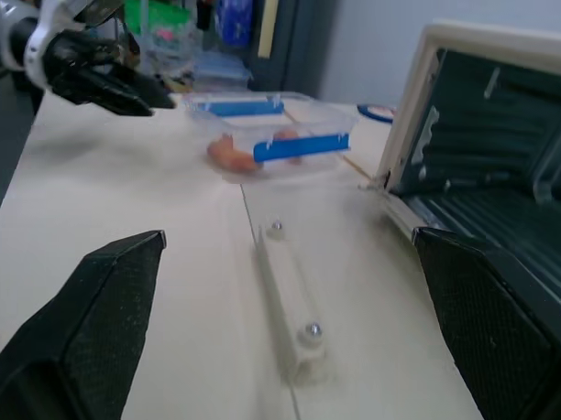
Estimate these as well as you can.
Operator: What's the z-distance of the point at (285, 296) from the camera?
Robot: 22.7 centimetres
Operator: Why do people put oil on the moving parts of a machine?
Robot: Oil reduces friction, so the parts move smoothly and wear out more slowly.
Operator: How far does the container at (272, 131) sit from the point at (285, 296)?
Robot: 20.7 centimetres
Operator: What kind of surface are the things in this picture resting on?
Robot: They are resting on a flat, white tabletop.
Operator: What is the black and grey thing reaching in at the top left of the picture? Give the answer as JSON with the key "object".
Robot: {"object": "robot arm with a gripper"}
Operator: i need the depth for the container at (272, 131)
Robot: 38.1 centimetres
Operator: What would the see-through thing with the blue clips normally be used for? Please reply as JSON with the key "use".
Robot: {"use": "storing food or small items"}
